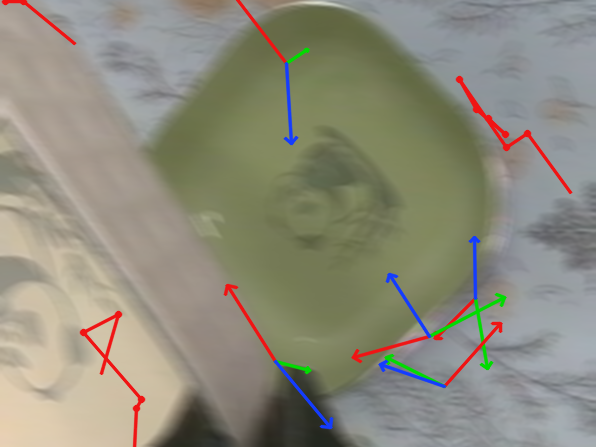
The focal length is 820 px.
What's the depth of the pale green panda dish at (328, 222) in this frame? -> ~14.3in
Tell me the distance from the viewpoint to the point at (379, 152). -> ~13.9in
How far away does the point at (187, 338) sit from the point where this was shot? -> ~4.4in
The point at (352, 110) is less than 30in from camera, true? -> Yes
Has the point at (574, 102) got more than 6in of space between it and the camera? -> Yes
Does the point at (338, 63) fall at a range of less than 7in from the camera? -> No
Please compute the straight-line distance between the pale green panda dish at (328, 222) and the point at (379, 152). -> ~1.5in
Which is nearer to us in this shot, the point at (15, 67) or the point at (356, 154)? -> The point at (15, 67)
